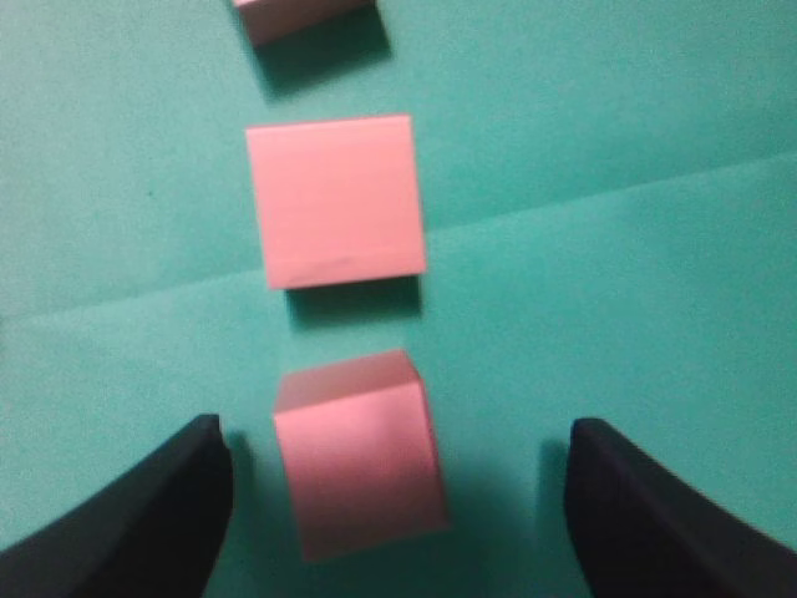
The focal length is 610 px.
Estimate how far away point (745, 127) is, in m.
0.151
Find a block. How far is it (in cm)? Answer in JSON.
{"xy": [269, 19], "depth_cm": 12.0}
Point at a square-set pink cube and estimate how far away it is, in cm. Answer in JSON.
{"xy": [353, 422], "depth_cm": 11.7}
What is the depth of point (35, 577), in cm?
6.7
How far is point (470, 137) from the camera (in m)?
0.142
